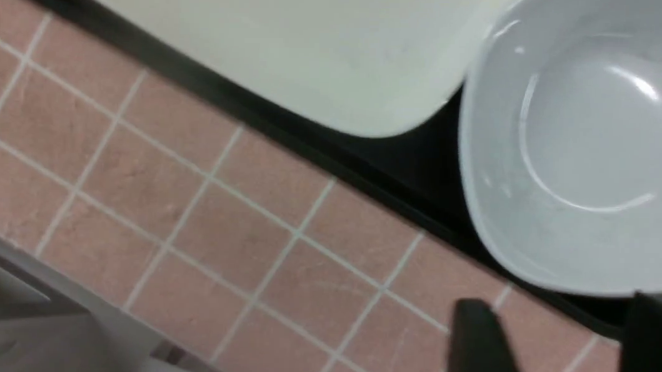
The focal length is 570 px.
Q1. Find the depth of the dish at 602,132. In millimetres, please.
A1. 245 mm.

Q2. From the camera, how far is the spot at 142,260 in millimetres?
A2. 270 mm.

Q3. i need the depth for the spot at 39,189
In millimetres, please.
A3. 266 mm.

Q4. Estimate depth: the spot at 629,371. In millimetres, please.
A4. 105 mm.

Q5. Say whether the spot at 582,103 is located less than 530 mm from the camera that shot this. Reply YES or NO.
A5. YES.

Q6. Camera-to-spot at 647,92 range in millimetres?
A6. 242 mm.

Q7. Can you tell how far the spot at 99,35 is from the camera in millimetres?
A7. 253 mm.

